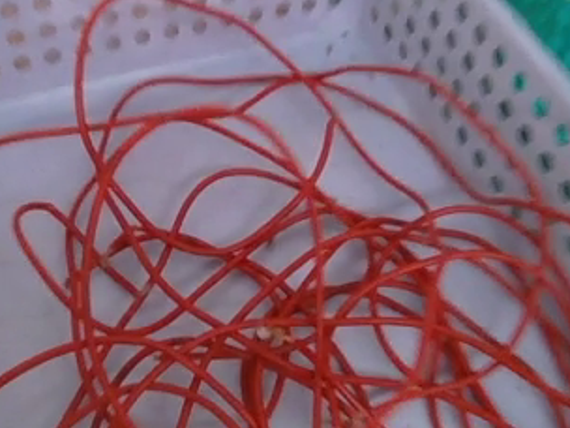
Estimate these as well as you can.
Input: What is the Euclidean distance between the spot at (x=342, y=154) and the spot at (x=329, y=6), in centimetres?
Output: 9 centimeters
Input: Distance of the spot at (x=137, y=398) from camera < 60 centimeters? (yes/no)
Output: Yes
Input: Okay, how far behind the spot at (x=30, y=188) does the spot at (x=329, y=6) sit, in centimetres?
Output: 7 centimeters
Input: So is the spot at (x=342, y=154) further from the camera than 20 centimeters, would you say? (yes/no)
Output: Yes
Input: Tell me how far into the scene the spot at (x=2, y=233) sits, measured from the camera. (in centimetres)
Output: 30 centimeters
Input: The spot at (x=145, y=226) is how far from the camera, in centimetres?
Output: 30 centimeters
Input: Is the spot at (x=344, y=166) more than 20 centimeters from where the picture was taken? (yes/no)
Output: Yes
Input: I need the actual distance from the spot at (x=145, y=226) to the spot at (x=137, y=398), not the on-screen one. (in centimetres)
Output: 8 centimeters
